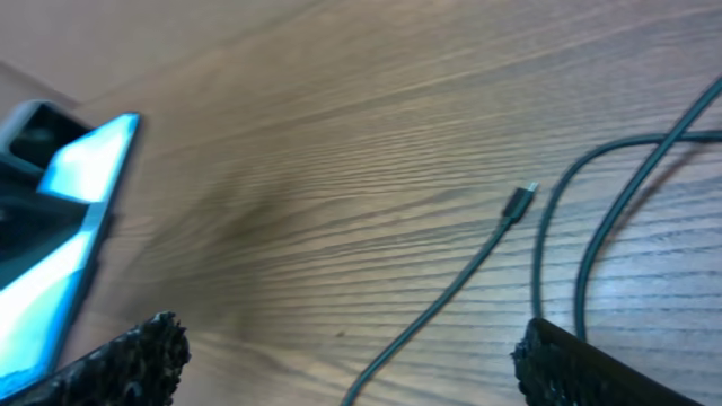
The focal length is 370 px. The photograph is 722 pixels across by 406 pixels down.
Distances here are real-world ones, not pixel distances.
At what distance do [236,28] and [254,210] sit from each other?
28.2cm

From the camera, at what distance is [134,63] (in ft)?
1.93

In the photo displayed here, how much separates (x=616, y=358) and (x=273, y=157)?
30.6 centimetres

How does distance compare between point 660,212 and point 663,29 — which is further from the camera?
point 663,29

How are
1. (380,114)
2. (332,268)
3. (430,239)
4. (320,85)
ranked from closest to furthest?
(430,239) → (332,268) → (380,114) → (320,85)

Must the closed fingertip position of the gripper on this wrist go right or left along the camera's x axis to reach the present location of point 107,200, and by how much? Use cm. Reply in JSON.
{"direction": "left", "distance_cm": 12.2}

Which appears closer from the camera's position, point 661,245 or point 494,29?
point 661,245

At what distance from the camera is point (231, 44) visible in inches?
19.48

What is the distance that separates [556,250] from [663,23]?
0.515 ft

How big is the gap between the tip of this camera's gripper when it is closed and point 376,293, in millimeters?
163

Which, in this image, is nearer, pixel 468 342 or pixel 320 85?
pixel 468 342

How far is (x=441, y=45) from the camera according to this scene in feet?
1.00

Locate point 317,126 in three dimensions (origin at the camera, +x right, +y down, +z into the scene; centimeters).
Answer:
(-3.8, -7.1, 34.7)

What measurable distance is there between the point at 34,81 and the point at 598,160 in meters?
0.93

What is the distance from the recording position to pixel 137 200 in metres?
0.47

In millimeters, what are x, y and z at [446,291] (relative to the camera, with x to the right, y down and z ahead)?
(55, 57, 230)

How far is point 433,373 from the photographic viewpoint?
0.22 m

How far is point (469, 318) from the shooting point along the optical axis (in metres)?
0.22

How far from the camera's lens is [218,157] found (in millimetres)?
413

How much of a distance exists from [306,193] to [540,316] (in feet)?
0.67

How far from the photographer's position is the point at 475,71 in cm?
27.9

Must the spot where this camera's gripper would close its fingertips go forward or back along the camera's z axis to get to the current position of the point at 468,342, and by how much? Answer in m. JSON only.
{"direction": "forward", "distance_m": 0.119}

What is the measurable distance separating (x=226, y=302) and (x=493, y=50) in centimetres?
30.5

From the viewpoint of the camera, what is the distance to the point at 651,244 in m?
0.19

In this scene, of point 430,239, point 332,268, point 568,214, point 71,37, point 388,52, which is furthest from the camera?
point 71,37

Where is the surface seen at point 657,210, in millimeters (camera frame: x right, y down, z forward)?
(157, 5, 191)

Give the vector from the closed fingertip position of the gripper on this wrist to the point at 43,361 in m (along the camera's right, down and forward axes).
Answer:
(-0.117, 0.025, 0.040)
